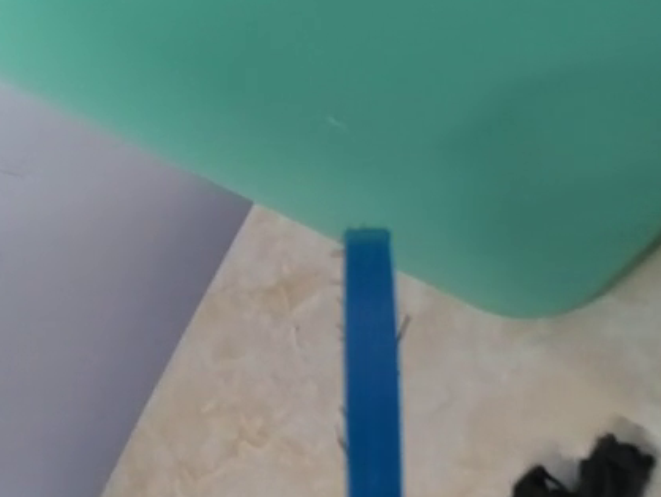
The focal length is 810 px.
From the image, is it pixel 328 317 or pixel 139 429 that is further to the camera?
pixel 139 429

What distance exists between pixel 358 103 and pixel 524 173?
0.219 feet

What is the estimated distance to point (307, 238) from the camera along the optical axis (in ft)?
1.632

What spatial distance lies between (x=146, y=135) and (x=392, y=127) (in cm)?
7.0

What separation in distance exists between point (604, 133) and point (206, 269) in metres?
0.408

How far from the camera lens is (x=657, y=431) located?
271 mm

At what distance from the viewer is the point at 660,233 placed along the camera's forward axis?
0.301m

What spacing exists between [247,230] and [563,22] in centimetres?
36.1

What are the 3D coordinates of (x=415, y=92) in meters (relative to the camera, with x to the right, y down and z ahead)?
(0.024, -0.044, 0.223)

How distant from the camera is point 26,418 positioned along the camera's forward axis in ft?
1.884

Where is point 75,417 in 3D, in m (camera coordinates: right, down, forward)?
(-0.195, 0.127, 0.594)

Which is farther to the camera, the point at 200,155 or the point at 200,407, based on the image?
the point at 200,407

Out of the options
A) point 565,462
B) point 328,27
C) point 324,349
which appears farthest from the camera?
point 324,349

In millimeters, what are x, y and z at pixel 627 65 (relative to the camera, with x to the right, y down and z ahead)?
(93, -58, 241)

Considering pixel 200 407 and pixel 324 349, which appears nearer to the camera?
pixel 324 349

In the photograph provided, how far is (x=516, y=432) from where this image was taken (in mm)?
319

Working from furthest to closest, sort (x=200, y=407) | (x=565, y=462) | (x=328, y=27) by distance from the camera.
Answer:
(x=200, y=407), (x=565, y=462), (x=328, y=27)

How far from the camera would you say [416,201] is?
253 millimetres

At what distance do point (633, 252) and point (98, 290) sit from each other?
1.313ft

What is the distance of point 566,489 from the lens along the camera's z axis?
280 millimetres

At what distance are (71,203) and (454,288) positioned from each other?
0.340 metres

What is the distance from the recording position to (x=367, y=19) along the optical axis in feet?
0.670

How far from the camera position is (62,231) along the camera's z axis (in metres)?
0.553
